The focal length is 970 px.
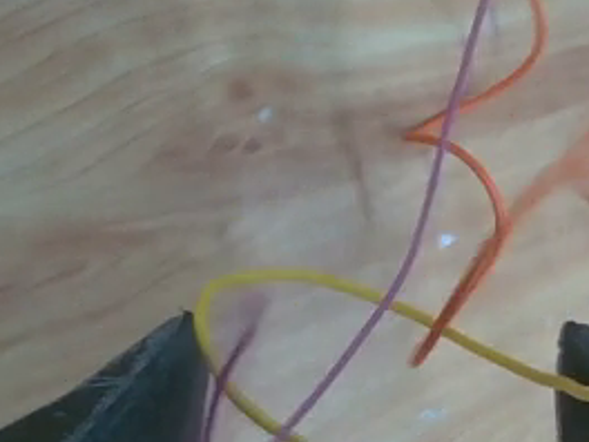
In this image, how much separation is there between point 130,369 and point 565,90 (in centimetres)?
14.7

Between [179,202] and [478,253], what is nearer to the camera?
[179,202]

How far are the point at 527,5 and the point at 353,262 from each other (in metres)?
0.074

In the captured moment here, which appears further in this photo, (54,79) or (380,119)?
(380,119)

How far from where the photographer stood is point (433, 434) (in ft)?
0.721

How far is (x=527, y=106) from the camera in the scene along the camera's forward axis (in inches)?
8.85

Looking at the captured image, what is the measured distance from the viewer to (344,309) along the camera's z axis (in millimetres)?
209

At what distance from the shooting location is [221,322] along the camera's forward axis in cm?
19.8

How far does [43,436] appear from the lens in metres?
0.099

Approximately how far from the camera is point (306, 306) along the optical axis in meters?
0.205

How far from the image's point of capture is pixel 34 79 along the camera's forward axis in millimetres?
181

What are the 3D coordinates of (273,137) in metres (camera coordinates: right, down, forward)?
(-0.004, -0.017, 0.200)

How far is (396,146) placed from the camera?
21.1 cm

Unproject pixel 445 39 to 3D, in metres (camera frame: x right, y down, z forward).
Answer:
(0.034, -0.041, 0.215)

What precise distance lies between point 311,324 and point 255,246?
2.1cm

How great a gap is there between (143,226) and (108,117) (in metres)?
0.022

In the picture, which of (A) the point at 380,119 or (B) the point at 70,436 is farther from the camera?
(A) the point at 380,119

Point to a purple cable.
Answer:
(447, 132)
